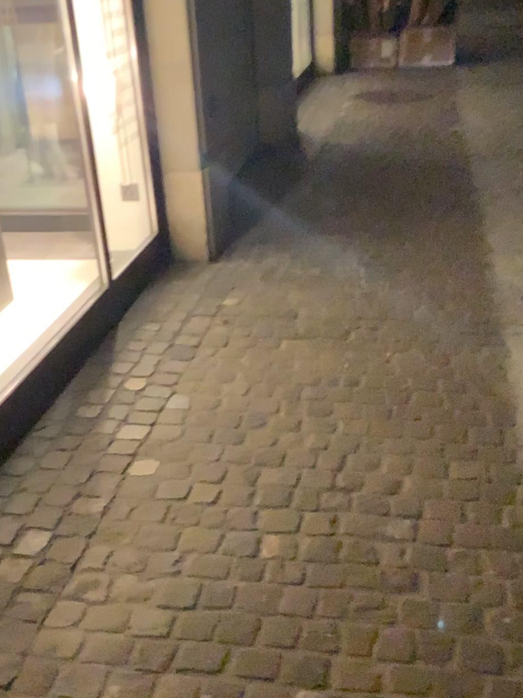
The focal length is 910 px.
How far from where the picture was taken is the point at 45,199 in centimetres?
475

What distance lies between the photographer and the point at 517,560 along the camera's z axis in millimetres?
2167

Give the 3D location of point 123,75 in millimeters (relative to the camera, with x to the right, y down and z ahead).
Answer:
(-623, -1228, 4088)

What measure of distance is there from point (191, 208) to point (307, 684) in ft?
8.84

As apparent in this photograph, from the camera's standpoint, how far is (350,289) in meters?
3.82

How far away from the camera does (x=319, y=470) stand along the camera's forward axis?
2566 mm

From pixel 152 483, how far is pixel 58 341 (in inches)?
35.1

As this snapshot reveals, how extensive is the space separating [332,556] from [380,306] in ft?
5.24

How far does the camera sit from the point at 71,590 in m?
2.13

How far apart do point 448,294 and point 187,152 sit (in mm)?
1323

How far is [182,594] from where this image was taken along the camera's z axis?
211 cm

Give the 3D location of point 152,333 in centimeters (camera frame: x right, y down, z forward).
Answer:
(-42, -6, 348)

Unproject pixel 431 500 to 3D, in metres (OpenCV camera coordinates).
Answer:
(0.45, 0.40, 2.41)

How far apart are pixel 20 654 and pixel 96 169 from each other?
2.03 metres

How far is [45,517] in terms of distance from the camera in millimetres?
2394

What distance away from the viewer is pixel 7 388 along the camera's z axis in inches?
114

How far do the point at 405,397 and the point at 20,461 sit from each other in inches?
47.8

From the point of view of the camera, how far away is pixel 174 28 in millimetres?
3868
